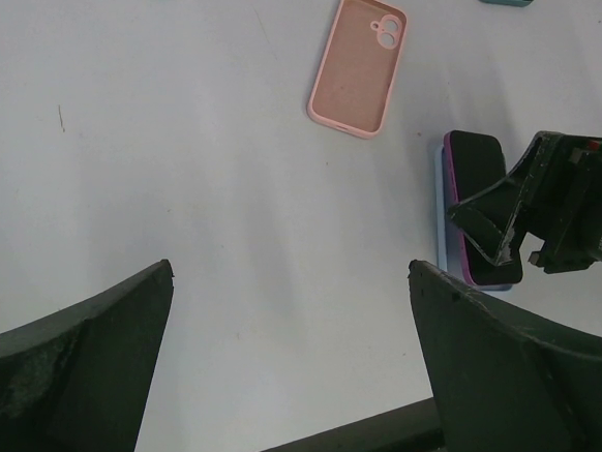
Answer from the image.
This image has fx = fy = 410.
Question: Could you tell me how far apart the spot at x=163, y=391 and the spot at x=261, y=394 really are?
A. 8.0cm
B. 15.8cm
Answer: A

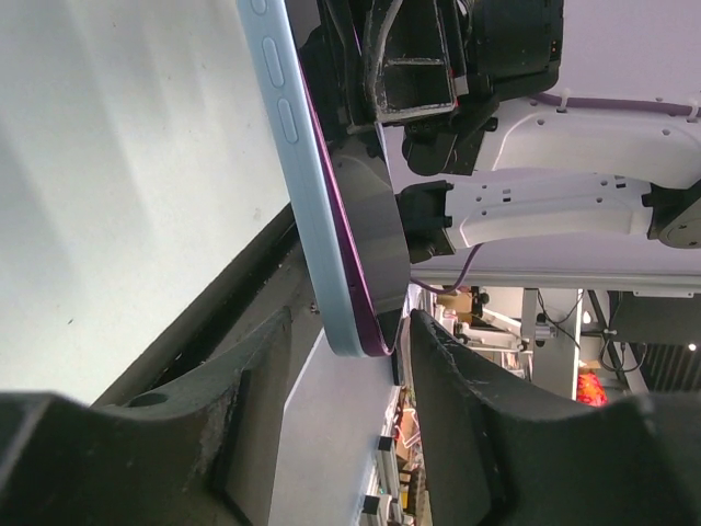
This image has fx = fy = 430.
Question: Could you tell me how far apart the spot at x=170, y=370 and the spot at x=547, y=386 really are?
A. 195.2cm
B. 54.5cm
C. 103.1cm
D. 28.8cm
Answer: C

